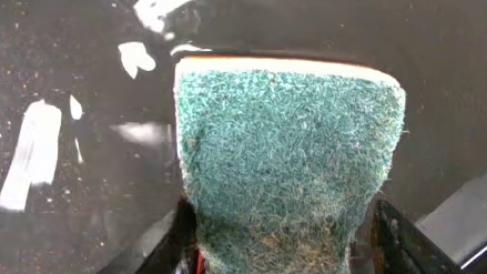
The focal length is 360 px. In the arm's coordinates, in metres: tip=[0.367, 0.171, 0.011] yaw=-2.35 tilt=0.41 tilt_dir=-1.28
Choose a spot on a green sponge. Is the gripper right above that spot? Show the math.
Green sponge: pixel (285, 149)
Going straight down, the gripper lands at: (281, 222)
Offset right in the picture ≈ -0.001 m
Offset up in the picture ≈ 0.021 m
Picture right, in the arm's axes = (cos(yaw), sin(yaw)) = (cos(-2.35), sin(-2.35)) = (-0.703, -0.711)
Picture up, in the arm's axes = (-sin(yaw), cos(yaw)) = (0.711, -0.703)
Move = offset right · picture right + offset up · picture up = -0.001 · (-0.703, -0.711) + 0.021 · (0.711, -0.703) = (0.016, -0.014) m
Target = tip + move = (0.367, 0.171) + (0.016, -0.014) = (0.383, 0.157) m
Distance to move = √(0.016² + (-0.014)²) = 0.021 m
Lined up (within 0.02 m)? 0.021 ≥ 0.02, so no
